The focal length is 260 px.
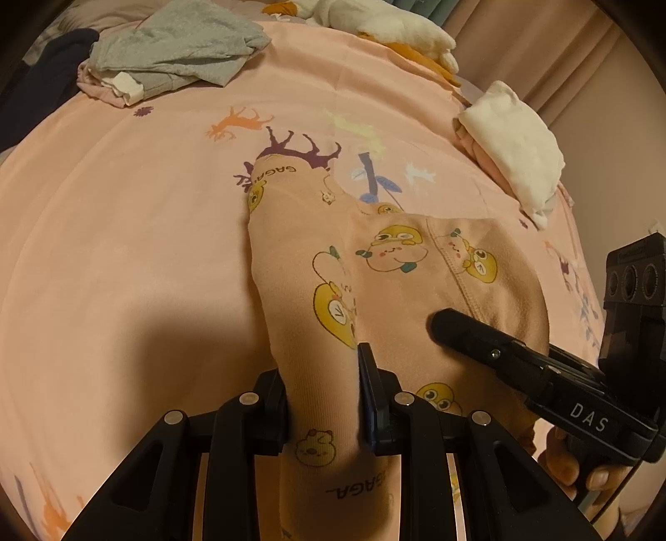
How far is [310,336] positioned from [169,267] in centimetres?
10.2

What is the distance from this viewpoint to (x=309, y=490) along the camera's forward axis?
0.215 feet

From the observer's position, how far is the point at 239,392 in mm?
115

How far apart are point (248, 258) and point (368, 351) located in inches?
3.68

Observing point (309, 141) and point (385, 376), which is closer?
point (385, 376)

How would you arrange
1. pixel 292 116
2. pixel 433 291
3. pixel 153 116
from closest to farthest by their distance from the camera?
pixel 433 291 < pixel 153 116 < pixel 292 116

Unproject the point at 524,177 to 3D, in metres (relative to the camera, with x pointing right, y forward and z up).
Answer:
(0.373, 0.362, 0.209)

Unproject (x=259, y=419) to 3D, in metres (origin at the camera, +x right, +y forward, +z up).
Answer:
(-0.023, 0.072, -0.043)

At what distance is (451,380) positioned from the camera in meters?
0.114

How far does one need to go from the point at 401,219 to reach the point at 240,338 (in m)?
0.132

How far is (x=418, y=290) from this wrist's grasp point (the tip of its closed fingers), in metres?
0.058

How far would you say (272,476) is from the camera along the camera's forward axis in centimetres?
10.0

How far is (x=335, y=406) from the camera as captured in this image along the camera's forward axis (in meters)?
0.077

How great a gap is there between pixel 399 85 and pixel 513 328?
449 mm

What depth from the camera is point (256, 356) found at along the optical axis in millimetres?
127

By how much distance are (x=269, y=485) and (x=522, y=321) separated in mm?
157

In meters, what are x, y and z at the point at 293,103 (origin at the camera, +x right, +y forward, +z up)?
(-0.050, 0.268, 0.235)

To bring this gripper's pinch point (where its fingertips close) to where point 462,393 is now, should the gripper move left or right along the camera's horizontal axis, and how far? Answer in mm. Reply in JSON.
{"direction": "right", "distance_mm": 66}

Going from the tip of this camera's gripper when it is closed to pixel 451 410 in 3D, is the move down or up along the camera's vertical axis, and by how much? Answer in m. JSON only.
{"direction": "down", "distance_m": 0.028}

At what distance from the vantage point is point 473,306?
0.123 meters

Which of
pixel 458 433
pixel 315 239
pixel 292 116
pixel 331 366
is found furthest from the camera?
pixel 292 116

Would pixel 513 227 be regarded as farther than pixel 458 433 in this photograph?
Yes

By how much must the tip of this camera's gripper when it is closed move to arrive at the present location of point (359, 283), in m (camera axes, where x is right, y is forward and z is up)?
(0.015, 0.012, 0.036)

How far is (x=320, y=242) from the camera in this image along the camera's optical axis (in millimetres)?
114

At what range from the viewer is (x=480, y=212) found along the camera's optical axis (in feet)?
0.996

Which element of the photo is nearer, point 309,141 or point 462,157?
point 309,141
